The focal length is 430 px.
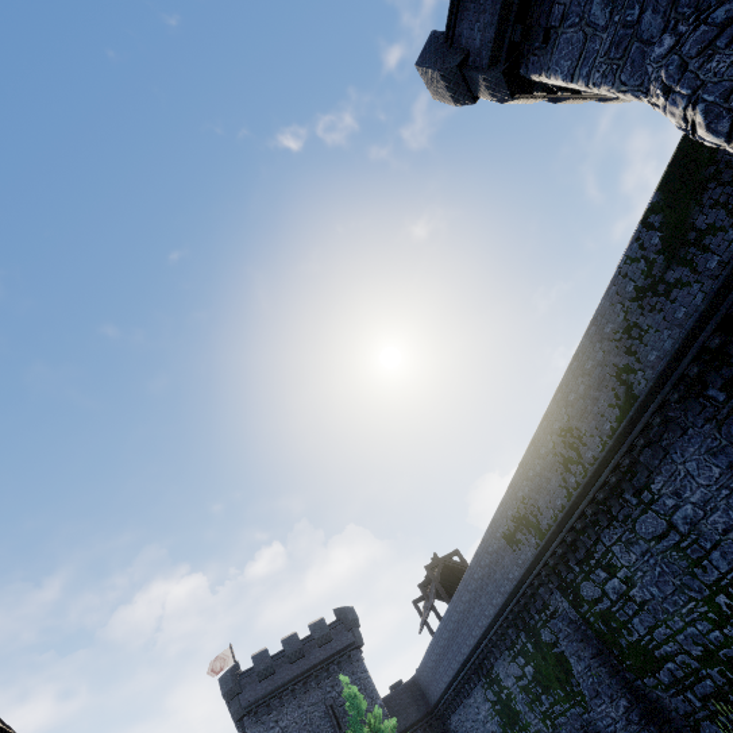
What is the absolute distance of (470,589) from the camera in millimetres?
25625

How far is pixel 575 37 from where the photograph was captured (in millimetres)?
9659

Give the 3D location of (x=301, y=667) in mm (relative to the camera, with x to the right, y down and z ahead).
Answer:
(-5294, 24196, 35450)

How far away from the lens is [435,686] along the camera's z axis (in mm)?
34292

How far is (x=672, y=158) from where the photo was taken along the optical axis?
36.0 ft

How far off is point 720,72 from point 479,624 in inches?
1068

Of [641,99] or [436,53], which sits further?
[436,53]

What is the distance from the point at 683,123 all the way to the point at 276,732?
42.0m

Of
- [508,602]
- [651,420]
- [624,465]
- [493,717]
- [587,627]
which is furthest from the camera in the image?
[493,717]

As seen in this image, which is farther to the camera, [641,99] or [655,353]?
[655,353]

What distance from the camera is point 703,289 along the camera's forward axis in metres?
11.2

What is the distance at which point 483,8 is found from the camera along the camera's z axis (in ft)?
35.8

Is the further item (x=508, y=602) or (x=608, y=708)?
(x=508, y=602)

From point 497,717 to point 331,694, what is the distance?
13456 millimetres

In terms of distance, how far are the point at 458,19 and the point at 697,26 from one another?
6.30 metres

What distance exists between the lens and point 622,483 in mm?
15288

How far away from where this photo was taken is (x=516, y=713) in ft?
84.6

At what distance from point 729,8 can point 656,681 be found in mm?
20332

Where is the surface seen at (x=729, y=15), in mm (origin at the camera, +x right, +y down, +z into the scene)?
(6082, -5902, 7244)

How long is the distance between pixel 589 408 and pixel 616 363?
204 cm

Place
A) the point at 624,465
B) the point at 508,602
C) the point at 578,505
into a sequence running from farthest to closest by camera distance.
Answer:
the point at 508,602 > the point at 578,505 > the point at 624,465

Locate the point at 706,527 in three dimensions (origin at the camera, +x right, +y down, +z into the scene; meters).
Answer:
(10.14, 4.78, 13.36)

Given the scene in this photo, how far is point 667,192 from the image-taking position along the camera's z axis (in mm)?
11300
